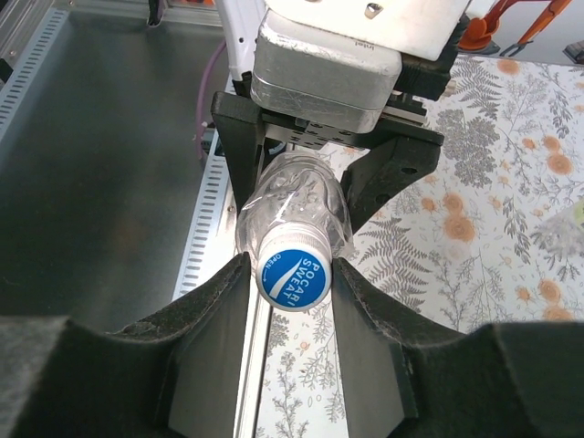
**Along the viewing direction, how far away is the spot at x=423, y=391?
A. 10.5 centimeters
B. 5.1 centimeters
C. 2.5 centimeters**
B

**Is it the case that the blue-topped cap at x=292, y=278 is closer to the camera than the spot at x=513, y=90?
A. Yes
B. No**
A

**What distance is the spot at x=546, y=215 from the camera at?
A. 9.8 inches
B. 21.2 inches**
B

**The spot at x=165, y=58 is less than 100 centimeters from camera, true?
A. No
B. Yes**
B

